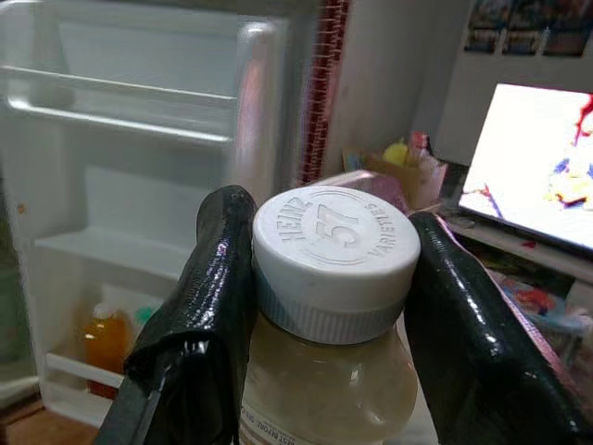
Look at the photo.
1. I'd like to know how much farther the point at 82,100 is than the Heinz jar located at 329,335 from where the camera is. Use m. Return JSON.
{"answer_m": 0.420}
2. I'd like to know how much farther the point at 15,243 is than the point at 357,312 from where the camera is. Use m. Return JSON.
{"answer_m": 0.473}
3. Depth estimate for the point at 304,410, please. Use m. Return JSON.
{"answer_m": 0.086}
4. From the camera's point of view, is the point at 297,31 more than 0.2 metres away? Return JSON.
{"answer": true}
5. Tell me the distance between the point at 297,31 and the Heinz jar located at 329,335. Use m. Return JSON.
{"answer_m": 0.408}
